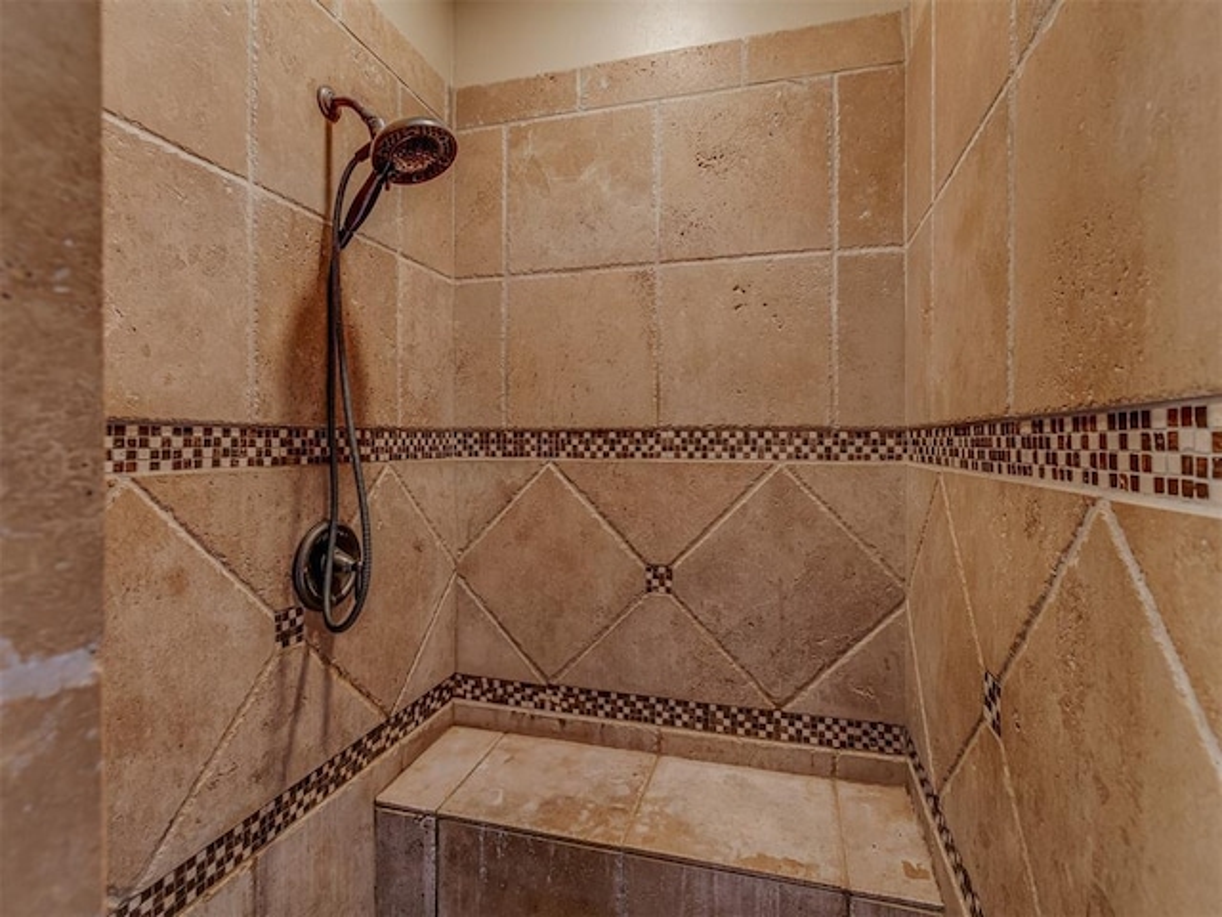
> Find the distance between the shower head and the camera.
It's 100.2 cm away.
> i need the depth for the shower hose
I'd estimate 106.1 cm.
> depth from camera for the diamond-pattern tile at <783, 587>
It's about 127.8 cm away.
